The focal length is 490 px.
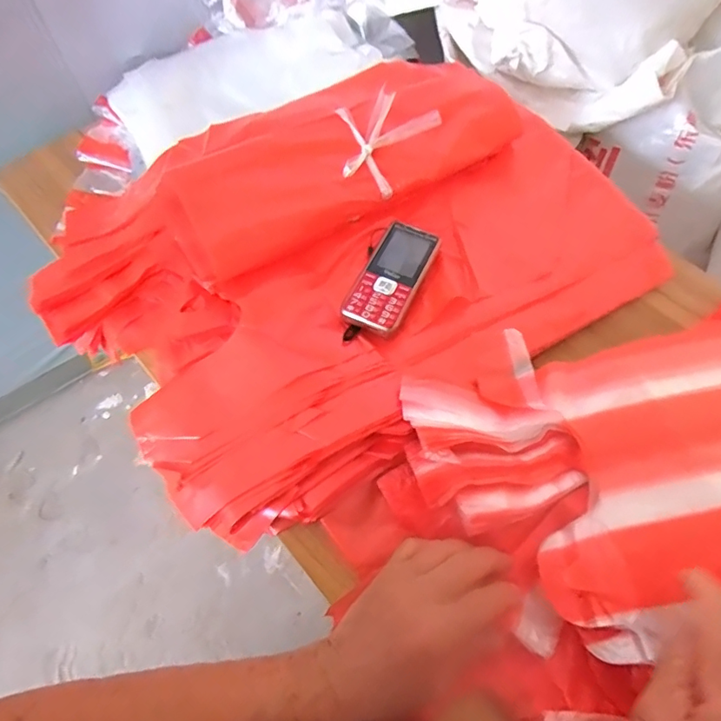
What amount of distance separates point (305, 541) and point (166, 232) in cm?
31.7

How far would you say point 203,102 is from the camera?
23.14 inches

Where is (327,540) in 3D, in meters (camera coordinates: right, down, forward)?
(-0.027, 0.144, 0.393)

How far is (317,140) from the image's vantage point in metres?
0.479

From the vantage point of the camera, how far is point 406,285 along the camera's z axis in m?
0.459

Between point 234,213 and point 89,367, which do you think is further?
point 89,367

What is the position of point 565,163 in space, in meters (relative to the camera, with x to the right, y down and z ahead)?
(0.221, -0.212, 0.529)

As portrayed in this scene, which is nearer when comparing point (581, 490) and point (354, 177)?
point (581, 490)

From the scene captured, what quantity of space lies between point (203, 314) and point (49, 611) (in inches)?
24.80

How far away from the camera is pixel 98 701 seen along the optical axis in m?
0.276

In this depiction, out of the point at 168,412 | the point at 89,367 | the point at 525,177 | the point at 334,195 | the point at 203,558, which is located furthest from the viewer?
the point at 89,367

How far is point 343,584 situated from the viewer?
1.232ft

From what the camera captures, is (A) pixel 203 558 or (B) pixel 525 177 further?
(A) pixel 203 558

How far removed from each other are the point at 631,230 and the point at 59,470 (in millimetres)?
919

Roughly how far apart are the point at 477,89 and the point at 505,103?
0.034 metres

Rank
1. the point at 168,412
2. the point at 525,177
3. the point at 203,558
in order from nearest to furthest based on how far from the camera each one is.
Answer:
the point at 168,412
the point at 525,177
the point at 203,558

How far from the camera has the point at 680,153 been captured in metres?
0.601

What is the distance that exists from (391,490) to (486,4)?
1.985ft

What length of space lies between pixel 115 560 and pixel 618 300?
810mm

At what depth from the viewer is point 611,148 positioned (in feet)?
2.129

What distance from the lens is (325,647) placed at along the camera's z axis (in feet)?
1.098

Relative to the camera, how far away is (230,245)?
0.447 meters

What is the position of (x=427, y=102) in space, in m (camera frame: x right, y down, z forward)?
(0.068, -0.263, 0.499)
